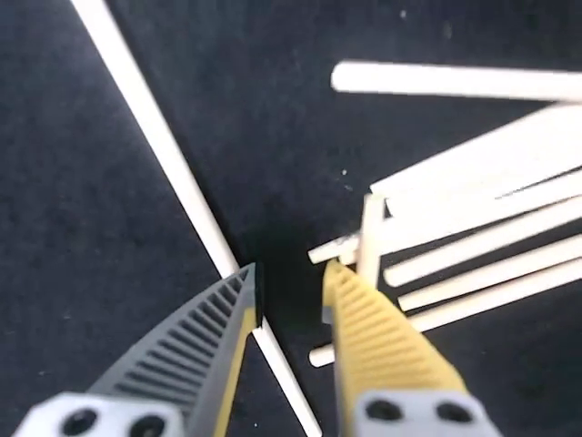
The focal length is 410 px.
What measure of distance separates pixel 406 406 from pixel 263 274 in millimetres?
59

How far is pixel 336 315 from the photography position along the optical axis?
105 mm

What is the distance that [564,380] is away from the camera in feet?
0.481

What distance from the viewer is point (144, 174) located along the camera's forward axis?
10.7cm

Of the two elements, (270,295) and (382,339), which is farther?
(270,295)

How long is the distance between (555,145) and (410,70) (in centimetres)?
4.1

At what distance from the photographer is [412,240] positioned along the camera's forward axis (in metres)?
0.115

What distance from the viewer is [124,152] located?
0.343 ft

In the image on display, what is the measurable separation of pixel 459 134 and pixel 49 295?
125 millimetres

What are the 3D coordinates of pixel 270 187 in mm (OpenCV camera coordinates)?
(-3, -7, 109)

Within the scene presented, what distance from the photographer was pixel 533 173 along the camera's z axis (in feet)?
0.342

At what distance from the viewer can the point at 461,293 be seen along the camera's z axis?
0.124m

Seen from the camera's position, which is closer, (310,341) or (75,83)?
(75,83)

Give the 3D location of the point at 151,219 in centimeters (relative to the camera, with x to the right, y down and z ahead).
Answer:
(-3.6, 0.2, 11.4)

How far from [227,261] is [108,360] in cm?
6.0

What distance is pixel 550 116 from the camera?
0.097 m

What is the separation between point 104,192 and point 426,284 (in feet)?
0.313

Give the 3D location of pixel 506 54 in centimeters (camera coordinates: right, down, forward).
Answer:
(5.1, -3.6, 9.3)

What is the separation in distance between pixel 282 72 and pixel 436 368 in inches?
2.83

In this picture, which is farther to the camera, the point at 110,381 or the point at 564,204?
the point at 564,204

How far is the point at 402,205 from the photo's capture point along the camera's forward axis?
10.9cm
